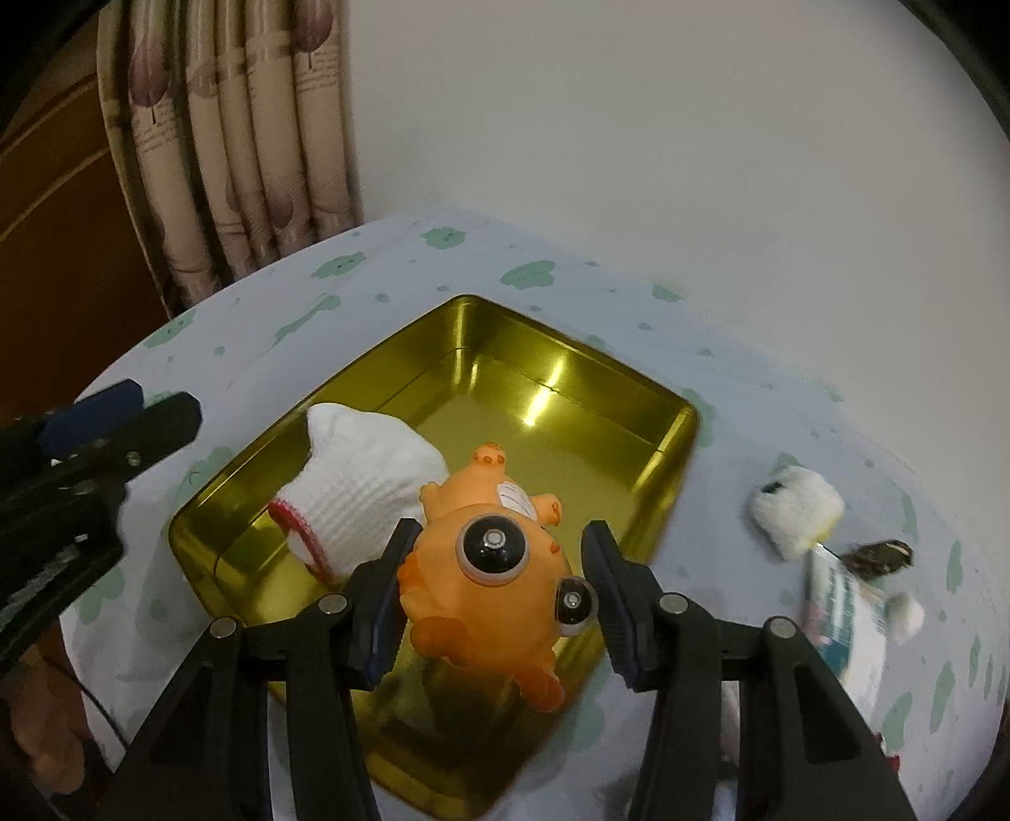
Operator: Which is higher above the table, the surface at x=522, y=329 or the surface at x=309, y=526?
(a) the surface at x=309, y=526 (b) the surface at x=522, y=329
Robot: (a)
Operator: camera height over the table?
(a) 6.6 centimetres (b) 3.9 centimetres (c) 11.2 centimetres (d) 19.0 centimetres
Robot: (d)
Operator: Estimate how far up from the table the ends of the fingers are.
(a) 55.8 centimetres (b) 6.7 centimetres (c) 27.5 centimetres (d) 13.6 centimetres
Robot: (b)
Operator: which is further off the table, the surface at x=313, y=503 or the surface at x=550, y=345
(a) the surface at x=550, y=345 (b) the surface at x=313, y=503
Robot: (b)
